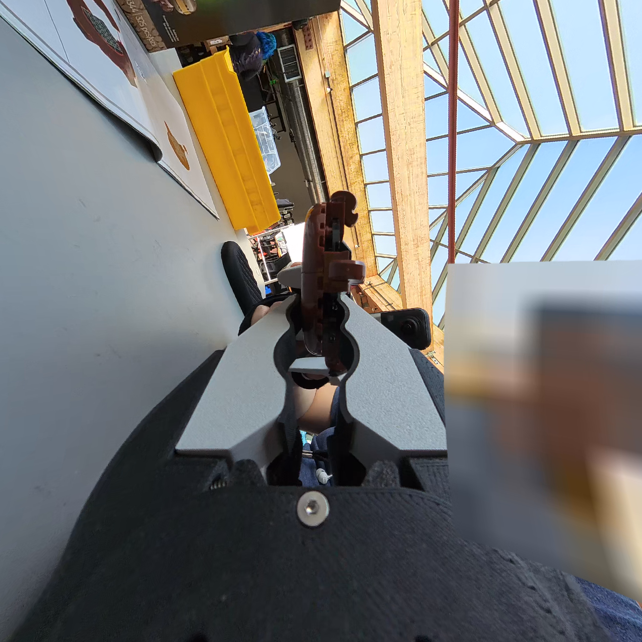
Prompt: Give me the depth of the open booklet at (104, 69).
Response: Its depth is about 7.3 inches.

Prompt: Could you estimate how far the point at (43, 98) is from the camera?
Response: Somewhere near 5.1 inches.

Prompt: How far apart, point to point, are the point at (43, 98) and the model at (314, 257)?
Response: Best guess: 6.1 inches.

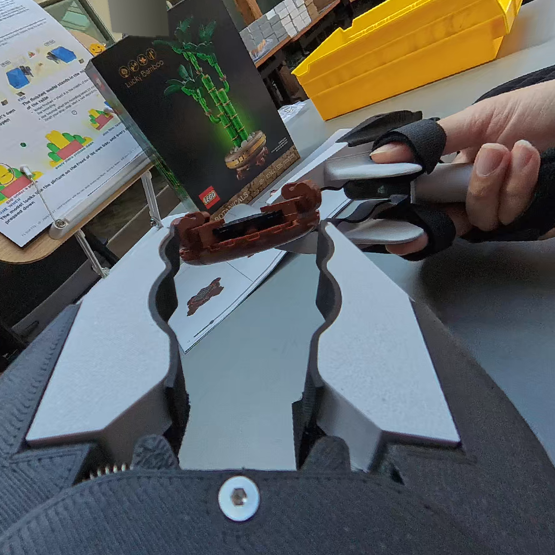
Prompt: Give me the depth of the grey table at (507, 358).
Response: Its depth is about 7.6 inches.

Prompt: Could you estimate how far the point at (464, 82) is from the camera?
Response: Somewhere near 17.9 inches.

Prompt: How far apart, point to point, are the grey table at (507, 358) and the wooden stand at (1, 243)?
Response: Best guess: 19.4 inches.

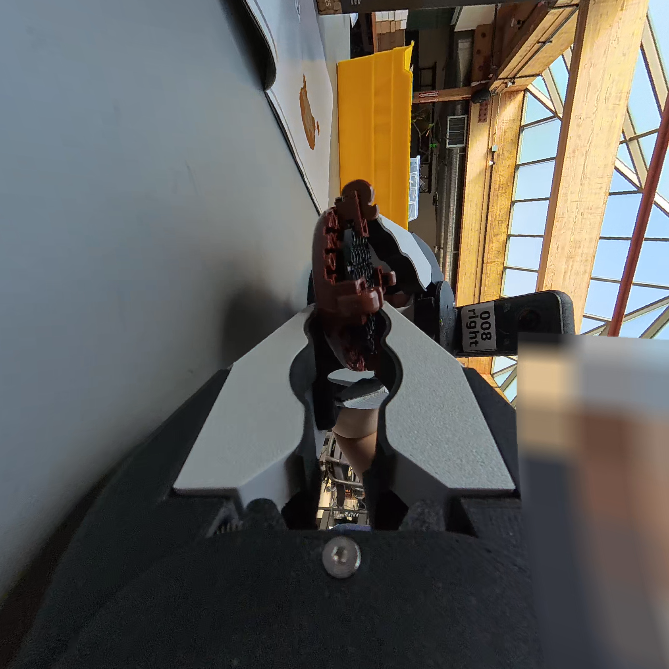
Prompt: Give me the depth of the point at (313, 388).
Response: Its depth is about 12.4 inches.

Prompt: Could you estimate how far the assembly at (353, 282) is from the camera?
Response: Somewhere near 4.5 inches.

Prompt: How far apart, point to point, are the point at (313, 388) and the assembly at (353, 282)?
Response: Best guess: 8.5 inches.

